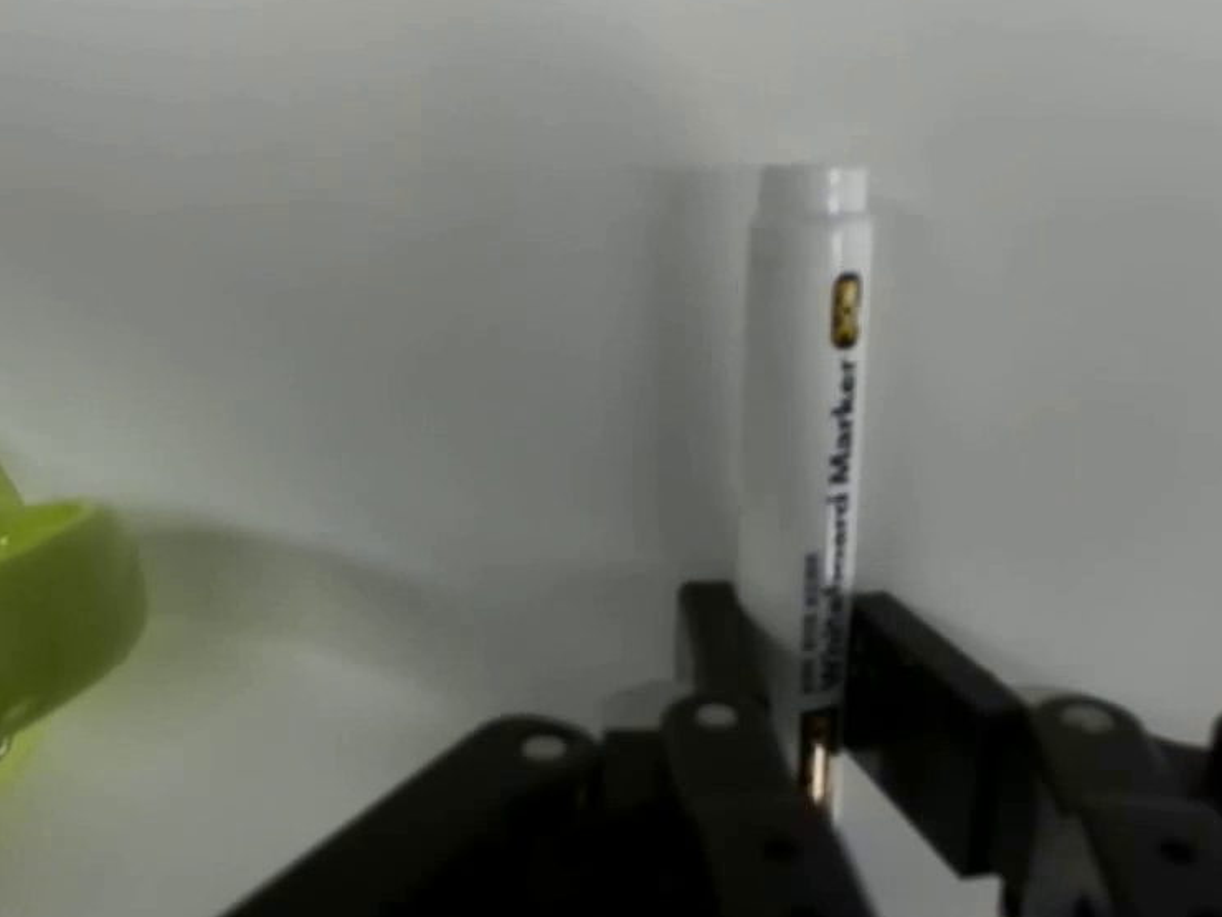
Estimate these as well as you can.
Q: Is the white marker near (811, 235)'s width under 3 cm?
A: Yes
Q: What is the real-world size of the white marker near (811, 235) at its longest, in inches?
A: 2.9 in
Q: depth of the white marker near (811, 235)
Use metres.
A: 0.143 m
